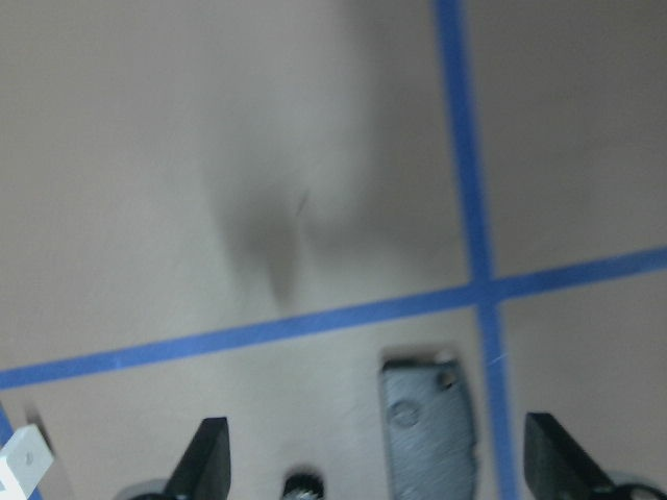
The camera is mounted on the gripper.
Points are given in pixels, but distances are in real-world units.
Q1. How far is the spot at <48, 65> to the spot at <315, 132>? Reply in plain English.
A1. roughly 11.8 cm

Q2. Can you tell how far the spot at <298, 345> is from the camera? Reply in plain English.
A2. The spot at <298, 345> sits about 23.0 cm away.

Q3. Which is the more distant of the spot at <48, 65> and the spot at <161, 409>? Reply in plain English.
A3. The spot at <161, 409> is farther.

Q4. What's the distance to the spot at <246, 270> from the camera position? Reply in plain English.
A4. That's 22.3 cm.

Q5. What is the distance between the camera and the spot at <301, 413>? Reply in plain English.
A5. Estimated at 23.9 cm.

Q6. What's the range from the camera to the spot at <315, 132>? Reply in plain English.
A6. About 20.5 cm.

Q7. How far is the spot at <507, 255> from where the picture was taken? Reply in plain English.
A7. 21.2 cm.

